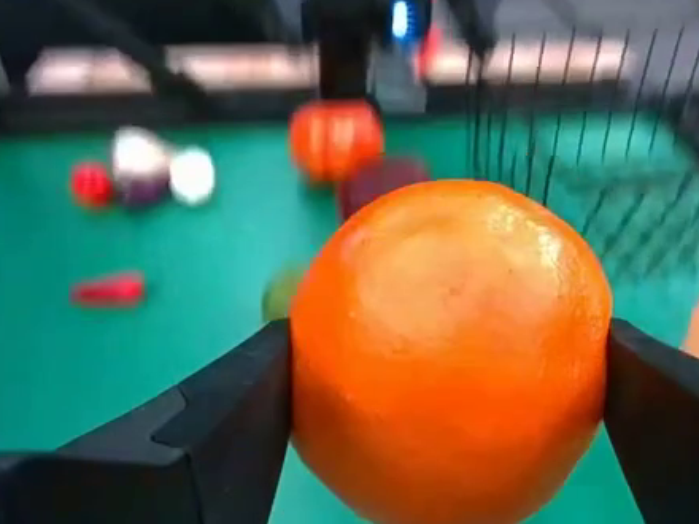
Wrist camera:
Say how far the fruit at (450, 296) is from the surface at (602, 178). Say it as you would aloud. -> nineteen inches
Say how far the surface at (545, 366) is from the surface at (30, 435). Say it as you would aloud. -> thirteen inches
Say how far the surface at (529, 464) is from the surface at (666, 375). Say it as you would aloud. -> one inch
